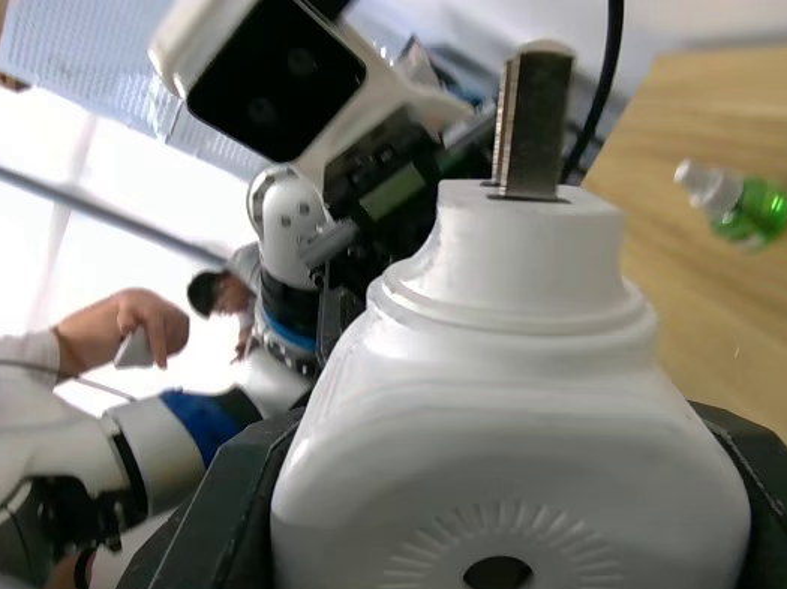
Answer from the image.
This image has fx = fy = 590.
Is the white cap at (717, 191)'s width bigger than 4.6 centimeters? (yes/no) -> no
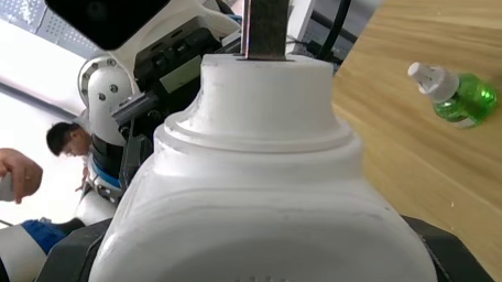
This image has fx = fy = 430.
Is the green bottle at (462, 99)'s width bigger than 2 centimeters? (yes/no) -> yes
